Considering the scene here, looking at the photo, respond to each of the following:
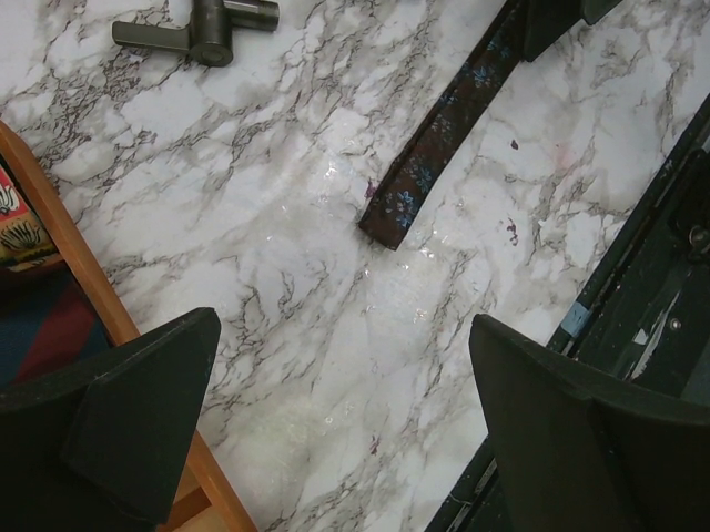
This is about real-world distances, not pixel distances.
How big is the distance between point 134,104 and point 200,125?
0.150ft

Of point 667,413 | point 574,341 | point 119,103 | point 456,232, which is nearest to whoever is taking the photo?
point 667,413

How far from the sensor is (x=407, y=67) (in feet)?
1.233

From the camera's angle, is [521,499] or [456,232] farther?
[456,232]

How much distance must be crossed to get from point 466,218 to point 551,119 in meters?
0.144

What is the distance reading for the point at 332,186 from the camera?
13.55 inches

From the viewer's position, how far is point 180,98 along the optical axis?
0.316 metres

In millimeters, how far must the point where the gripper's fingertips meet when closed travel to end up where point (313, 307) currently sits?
183

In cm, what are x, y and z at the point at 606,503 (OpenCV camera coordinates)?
(4.0, 3.7, 6.8)

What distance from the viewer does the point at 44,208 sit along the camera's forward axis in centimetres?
23.9

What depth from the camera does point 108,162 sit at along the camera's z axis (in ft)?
0.975

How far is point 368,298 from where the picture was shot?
0.344 m

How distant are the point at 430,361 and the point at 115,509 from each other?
28.8cm

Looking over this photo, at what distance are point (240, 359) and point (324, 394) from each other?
0.222ft

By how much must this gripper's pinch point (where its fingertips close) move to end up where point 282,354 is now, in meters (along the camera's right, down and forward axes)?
(-0.049, 0.042, 0.170)

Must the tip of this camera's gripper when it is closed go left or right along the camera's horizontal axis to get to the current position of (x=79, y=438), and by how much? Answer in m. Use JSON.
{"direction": "left", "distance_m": 0.044}

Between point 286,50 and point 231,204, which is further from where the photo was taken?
point 286,50

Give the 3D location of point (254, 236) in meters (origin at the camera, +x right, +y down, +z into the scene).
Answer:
(-0.077, -0.026, 0.322)

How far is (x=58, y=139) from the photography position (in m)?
0.290

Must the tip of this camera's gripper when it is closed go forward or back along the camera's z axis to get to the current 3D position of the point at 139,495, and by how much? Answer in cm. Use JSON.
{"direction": "back", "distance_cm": 5.1}

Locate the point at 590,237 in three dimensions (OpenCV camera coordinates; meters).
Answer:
(0.225, -0.033, 0.418)

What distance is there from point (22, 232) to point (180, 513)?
0.192 metres

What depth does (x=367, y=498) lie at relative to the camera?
1.074ft

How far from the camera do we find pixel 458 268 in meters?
0.370

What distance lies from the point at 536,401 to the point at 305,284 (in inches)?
9.87

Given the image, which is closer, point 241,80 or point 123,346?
point 123,346

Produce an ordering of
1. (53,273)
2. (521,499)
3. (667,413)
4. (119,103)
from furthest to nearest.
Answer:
(119,103), (53,273), (521,499), (667,413)
